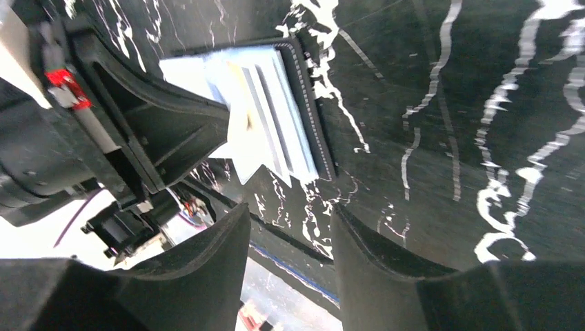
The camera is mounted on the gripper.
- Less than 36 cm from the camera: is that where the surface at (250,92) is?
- yes
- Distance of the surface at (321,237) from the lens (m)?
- 0.29 m
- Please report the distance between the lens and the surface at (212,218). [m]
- 0.48 m
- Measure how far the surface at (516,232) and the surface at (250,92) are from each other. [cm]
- 17 cm
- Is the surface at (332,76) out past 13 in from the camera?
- no
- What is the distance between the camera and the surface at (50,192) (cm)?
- 17 cm
